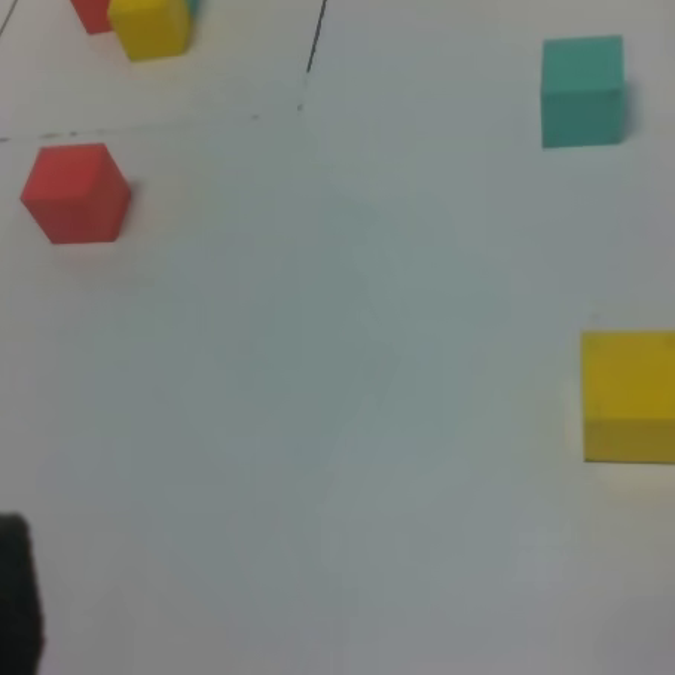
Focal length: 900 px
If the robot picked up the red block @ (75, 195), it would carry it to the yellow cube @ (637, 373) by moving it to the right in the frame.
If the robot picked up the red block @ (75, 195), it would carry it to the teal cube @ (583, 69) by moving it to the right in the frame.
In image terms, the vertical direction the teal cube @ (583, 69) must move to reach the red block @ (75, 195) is down.
